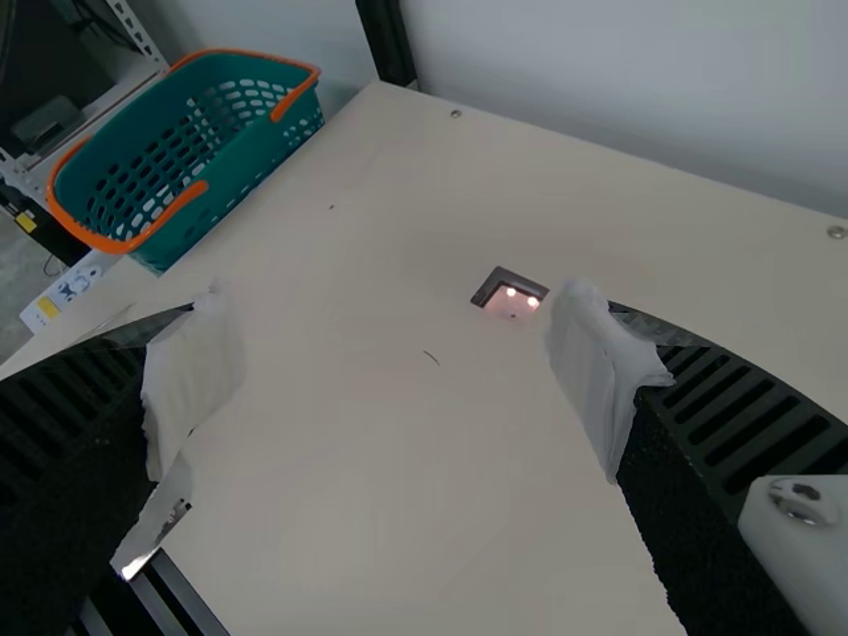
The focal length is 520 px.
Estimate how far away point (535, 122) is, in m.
0.686
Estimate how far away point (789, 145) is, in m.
0.503
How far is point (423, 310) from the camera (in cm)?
53.4
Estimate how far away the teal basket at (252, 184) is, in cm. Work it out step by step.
Physical size ≈ 38.4 cm
Edges: (85, 241), (281, 60)
Apparent size = √((281 − 85)² + (241 − 60)²) = 267 px
Depth = focal length × physical size ÷ apparent size = 520 × 38.4 ÷ 267 = 74.8 cm
